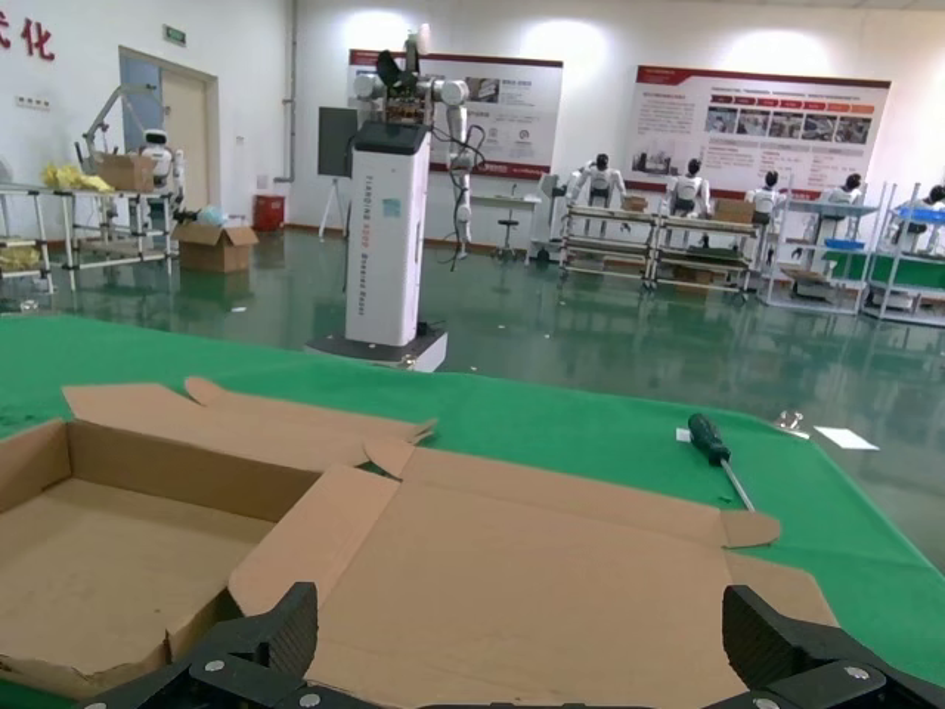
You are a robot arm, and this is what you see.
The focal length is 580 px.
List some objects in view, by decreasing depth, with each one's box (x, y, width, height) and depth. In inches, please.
1. red box: [252, 195, 33, 37], 266.1 in
2. wall poster board: [348, 50, 216, 130], 253.4 in
3. cardboard box: [623, 195, 25, 18], 245.3 in
4. white robot: [568, 154, 58, 84], 244.3 in
5. white robot: [662, 158, 50, 90], 243.0 in
6. cardboard box: [713, 198, 42, 27], 238.9 in
7. wall poster board: [628, 66, 262, 132], 236.0 in
8. white robot: [744, 171, 42, 95], 232.9 in
9. white robot: [140, 130, 46, 81], 198.9 in
10. cardboard box: [173, 223, 85, 50], 198.2 in
11. cardboard box: [96, 154, 59, 39], 179.8 in
12. white paper sheet: [815, 427, 65, 24], 113.1 in
13. white robot: [309, 28, 172, 343], 101.5 in
14. green screwdriver: [688, 414, 67, 97], 25.2 in
15. cardboard box: [0, 386, 430, 313], 16.8 in
16. cardboard box: [188, 380, 646, 328], 13.3 in
17. open brown cardboard box: [0, 380, 833, 328], 13.2 in

